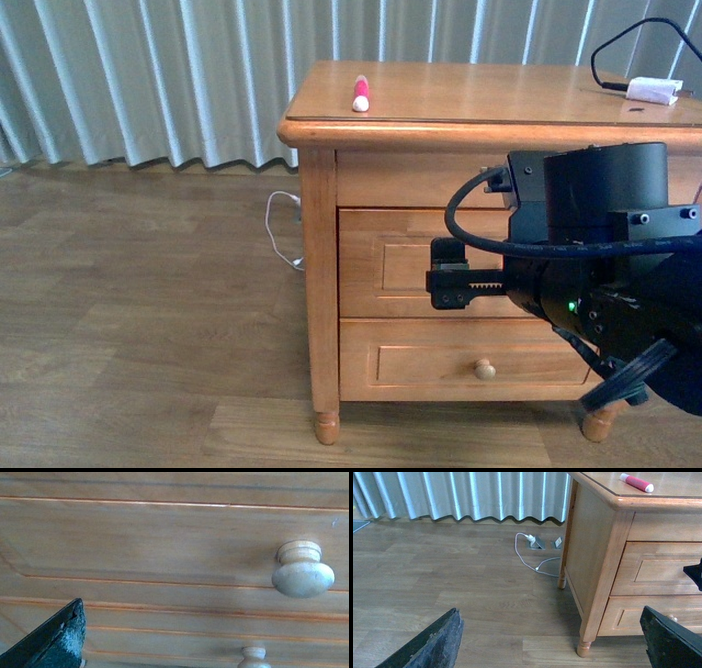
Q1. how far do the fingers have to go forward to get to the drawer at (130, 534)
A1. I'd say 5.1 centimeters.

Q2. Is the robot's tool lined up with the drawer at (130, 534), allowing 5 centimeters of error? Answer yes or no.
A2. yes

